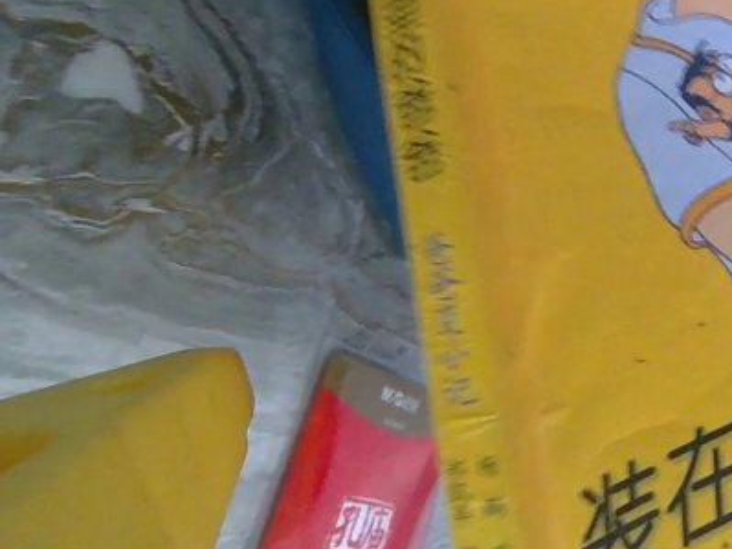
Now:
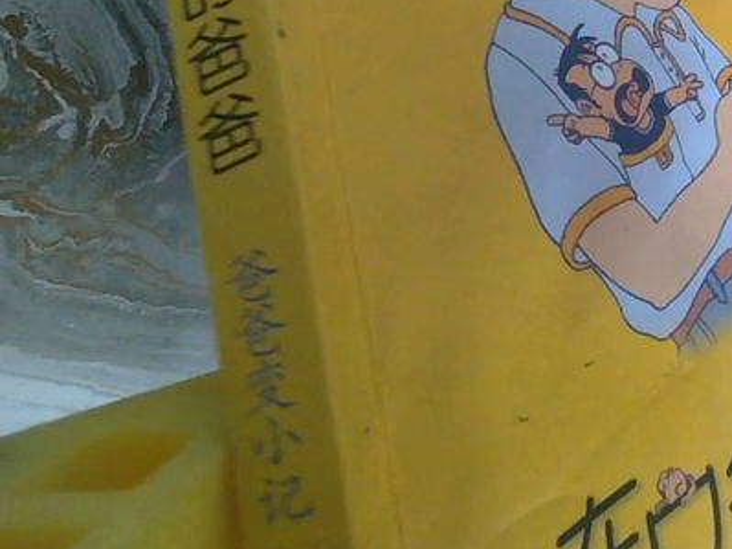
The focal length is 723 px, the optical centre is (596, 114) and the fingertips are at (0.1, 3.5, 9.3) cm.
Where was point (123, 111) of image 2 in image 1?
[226, 126]
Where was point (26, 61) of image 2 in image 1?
[154, 90]
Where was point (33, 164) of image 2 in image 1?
[163, 170]
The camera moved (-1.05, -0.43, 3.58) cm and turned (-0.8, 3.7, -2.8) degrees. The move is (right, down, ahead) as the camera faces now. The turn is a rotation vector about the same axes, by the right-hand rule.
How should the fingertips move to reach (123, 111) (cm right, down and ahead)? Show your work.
Same point in image 1: (226, 126)
Lens distortion: small
Corrected for the turn = (226, 126) rotated by (0.8, -3.7, 2.8) degrees = (165, 96)
Shift in x = 165 - 123 = 42 px
Pixels from centre = 165 - 596 = -431 px
Depth = (focal length * move right - pixels from centre * move ahead) / shift = (723 * (-1.05) - (-431) * 3.58) / 42 = (-759.15 - (-1542.98)) / 42 = 783.83 / 42 = 18.7 cm
Right of the camera = (x - centre x) * depth / focal length = (123 - 596) * 18.7 / 723 = -12.2 cm
Down from the camera = (y - centre y) * depth / focal length = (111 - 114) * 18.7 / 723 = -0.1 cm
From the fingertips = (right, down, depth) - fingertips = (-12.2, -0.1, 18.7) - (0.1, 3.5, 9.3) = (-12.3, -3.6, 9.4) cm
Between the fingers? no
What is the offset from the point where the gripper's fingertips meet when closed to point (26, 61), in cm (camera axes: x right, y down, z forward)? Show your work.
Same point in image 1: (154, 90)
Lens distortion: small
Corrected for the turn = (154, 90) rotated by (0.8, -3.7, 2.8) degrees = (89, 55)
Shift in x = 89 - 26 = 63 px
Pixels from centre = 89 - 596 = -507 px
Depth = (focal length * move right - pixels from centre * move ahead) / shift = (723 * (-1.05) - (-507) * 3.58) / 63 = (-759.15 - (-1815.06)) / 63 = 1055.91 / 63 = 16.8 cm
Right of the camera ≈ -13.5 cm
Down from the camera ≈ -1.3 cm
From the fingertips = (right, down, depth) - fingertips = (-13.5, -1.3, 16.8) - (0.1, 3.5, 9.3) = (-13.6, -4.8, 7.5) cm
Between the fingers? no
